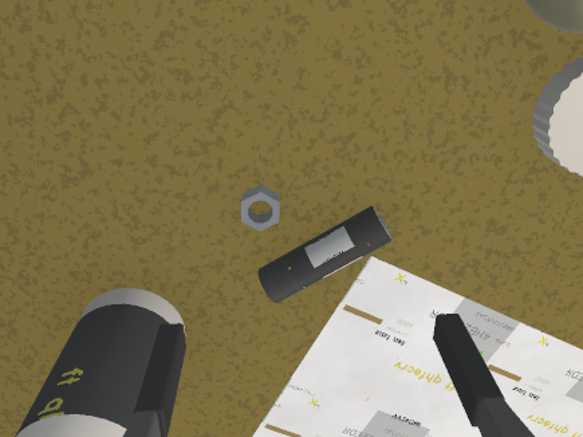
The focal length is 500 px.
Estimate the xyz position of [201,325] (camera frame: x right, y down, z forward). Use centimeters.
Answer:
(-5.3, 6.2, 29.5)

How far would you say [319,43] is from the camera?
22.9 centimetres

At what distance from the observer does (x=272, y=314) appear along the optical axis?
0.294m

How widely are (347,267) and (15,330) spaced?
19.5 cm

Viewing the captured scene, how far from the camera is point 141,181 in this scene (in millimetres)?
254

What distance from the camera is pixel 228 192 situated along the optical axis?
0.259m

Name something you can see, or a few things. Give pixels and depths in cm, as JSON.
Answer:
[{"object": "nut", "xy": [260, 219], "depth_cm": 26.1}, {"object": "battery", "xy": [325, 255], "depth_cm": 25.5}, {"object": "bottle", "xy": [81, 409], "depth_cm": 20.4}]

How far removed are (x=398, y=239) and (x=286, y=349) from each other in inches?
3.79

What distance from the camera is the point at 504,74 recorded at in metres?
0.239

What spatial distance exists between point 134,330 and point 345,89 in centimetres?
15.8

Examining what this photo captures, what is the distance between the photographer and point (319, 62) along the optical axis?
0.762 ft

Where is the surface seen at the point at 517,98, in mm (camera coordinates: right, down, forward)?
(111, -59, 244)

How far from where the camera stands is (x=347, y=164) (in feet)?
0.837

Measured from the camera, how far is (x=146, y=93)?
0.770 feet
